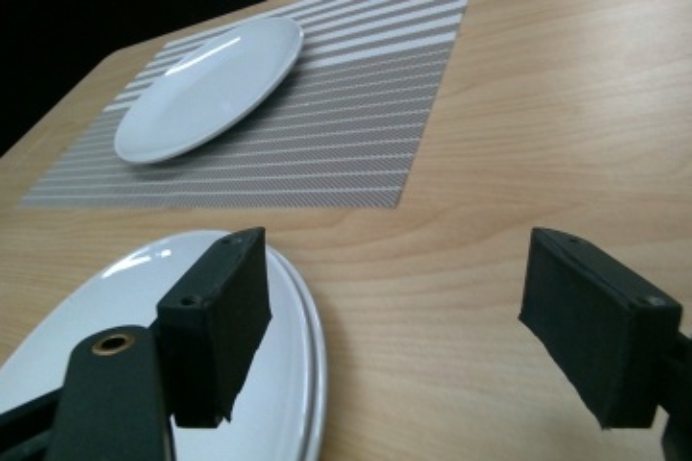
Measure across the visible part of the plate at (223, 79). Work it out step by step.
True size ≈ 19.5 cm
Edge pixels: (120, 157), (297, 24)
Apparent size = √((297 − 120)² + (157 − 24)²) = 221 px
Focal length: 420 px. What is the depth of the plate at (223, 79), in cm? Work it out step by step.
Distance from the camera = focal length × true size ÷ apparent size = 420 × 19.5 ÷ 221 = 37.1 cm
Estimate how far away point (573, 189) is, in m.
0.18
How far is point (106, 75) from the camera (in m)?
0.62
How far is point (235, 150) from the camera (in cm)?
32.1
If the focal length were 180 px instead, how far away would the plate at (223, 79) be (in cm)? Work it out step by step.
Distance from the camera = focal length × true size ÷ apparent size = 180 × 19.5 ÷ 221 = 15.9 cm
